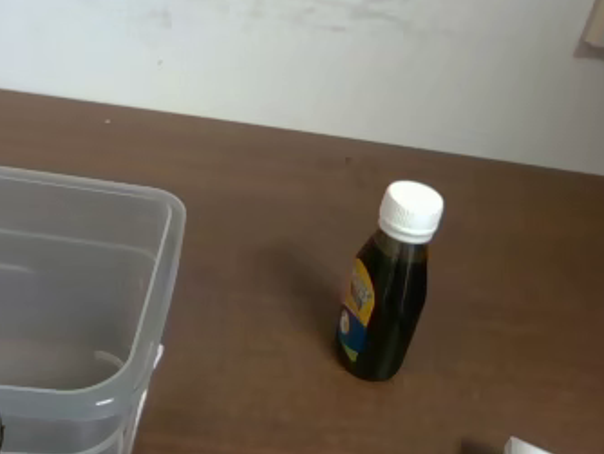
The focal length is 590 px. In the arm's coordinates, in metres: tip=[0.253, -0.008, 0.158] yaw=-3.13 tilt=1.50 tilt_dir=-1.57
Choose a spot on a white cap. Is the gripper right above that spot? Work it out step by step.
White cap: at (415, 203)
Going straight down, the gripper lands: below the image
Gap right in the image ≈ 0.075 m
Gap up in the image ≈ 0.189 m
Image right, in the arm's axes = (cos(yaw), sin(yaw)) = (cos(-3.13), sin(-3.13)) = (-1.000, -0.012)
Image up, in the arm's axes = (-sin(yaw), cos(yaw)) = (0.012, -1.000)
Move = gap right · image right + gap up · image up = 0.075 · (-1.000, -0.012) + 0.189 · (0.012, -1.000) = (-0.073, -0.190) m
Goal = tip + move = (0.253, -0.008) + (-0.073, -0.190) = (0.180, -0.198) m
Distance to move = √((-0.073)² + (-0.190)²) = 0.204 m
Lined up (within 0.02 m)? 0.204 ≥ 0.02, so no
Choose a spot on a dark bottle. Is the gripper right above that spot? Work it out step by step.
Dark bottle: at (389, 268)
Going straight down, the gripper lands: below the image
Gap right in the image ≈ 0.070 m
Gap up in the image ≈ 0.182 m
Image right, in the arm's axes = (cos(yaw), sin(yaw)) = (cos(-3.13), sin(-3.13)) = (-1.000, -0.012)
Image up, in the arm's axes = (-sin(yaw), cos(yaw)) = (0.012, -1.000)
Move = gap right · image right + gap up · image up = 0.070 · (-1.000, -0.012) + 0.182 · (0.012, -1.000) = (-0.068, -0.183) m
Goal = tip + move = (0.253, -0.008) + (-0.068, -0.183) = (0.185, -0.191) m
Distance to move = √((-0.068)² + (-0.183)²) = 0.195 m
Lined up (within 0.02 m)? 0.195 ≥ 0.02, so no
